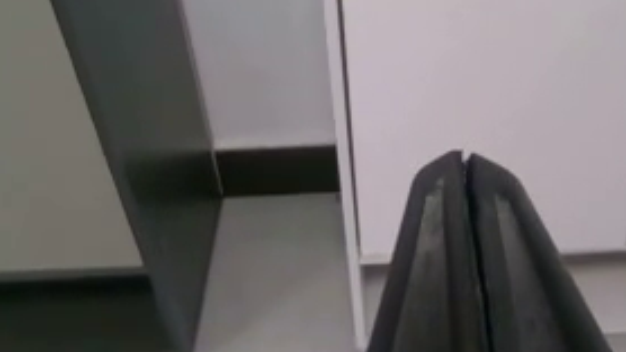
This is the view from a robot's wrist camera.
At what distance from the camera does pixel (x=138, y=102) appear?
around 64.8 centimeters
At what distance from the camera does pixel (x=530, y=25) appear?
around 50.4 centimeters
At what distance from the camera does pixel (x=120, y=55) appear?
around 61.3 centimeters
